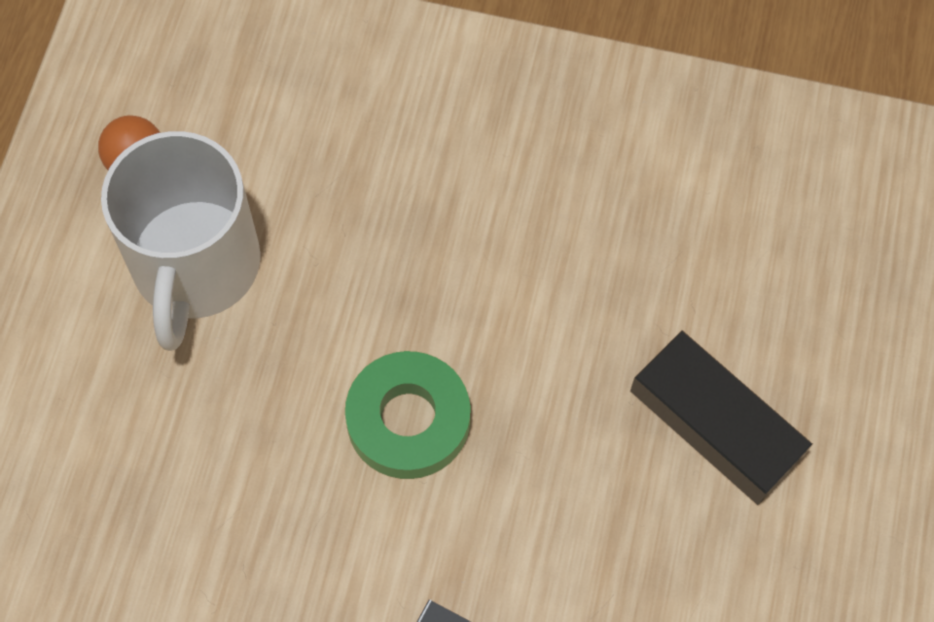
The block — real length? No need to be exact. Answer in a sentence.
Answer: The span of the block along its longest direction is 0.10 meters.
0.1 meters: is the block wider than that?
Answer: nope
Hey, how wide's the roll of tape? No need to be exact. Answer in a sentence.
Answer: The true width of the roll of tape is 0.07 meters.
